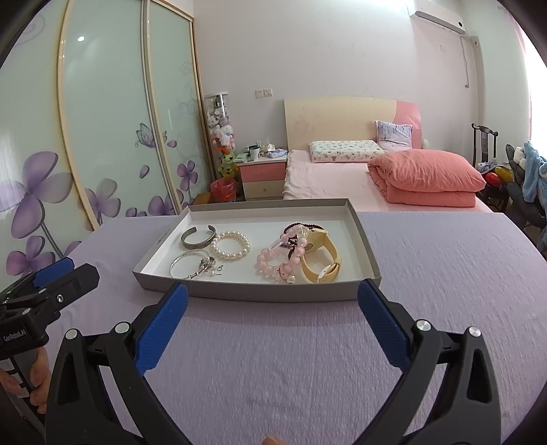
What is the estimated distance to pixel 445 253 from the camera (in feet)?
0.833

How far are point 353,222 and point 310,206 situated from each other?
0.091 metres

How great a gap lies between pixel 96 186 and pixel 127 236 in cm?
78.8

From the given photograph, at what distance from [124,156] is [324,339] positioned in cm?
141.3

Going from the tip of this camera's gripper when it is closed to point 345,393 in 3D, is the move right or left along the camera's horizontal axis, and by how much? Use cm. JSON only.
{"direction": "right", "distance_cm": 6.3}

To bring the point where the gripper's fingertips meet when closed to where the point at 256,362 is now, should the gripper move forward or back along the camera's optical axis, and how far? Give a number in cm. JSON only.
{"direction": "forward", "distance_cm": 4.1}

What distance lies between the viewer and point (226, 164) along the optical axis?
206.5cm

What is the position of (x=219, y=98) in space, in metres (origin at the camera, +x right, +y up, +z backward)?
(-0.530, 1.216, -1.782)

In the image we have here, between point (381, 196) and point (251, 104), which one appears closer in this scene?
point (381, 196)

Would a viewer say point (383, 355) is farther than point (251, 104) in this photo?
No

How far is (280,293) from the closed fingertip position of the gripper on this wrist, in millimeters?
101

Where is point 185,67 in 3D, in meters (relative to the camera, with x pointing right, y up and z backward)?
(-0.870, 1.537, -1.543)

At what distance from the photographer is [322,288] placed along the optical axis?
210mm

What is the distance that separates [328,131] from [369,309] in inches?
83.13

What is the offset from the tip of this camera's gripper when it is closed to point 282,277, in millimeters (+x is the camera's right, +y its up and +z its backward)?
(11, -31, -123)

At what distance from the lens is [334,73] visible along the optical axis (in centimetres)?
166.4

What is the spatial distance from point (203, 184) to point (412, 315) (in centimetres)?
217.2

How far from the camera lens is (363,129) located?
72.48 inches

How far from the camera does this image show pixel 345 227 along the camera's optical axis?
1.145 feet

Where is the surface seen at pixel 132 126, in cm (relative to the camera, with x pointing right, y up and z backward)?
(-94.1, 63.7, -107.5)

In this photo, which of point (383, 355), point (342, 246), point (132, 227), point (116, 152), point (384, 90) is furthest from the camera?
point (384, 90)

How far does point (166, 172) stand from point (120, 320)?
150.8 centimetres

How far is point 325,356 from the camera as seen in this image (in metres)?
0.168

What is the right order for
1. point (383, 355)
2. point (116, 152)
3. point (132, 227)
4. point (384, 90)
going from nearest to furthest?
point (383, 355), point (132, 227), point (116, 152), point (384, 90)

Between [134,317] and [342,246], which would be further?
[342,246]

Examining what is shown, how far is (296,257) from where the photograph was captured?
10.09 inches

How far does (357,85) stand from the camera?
5.535ft
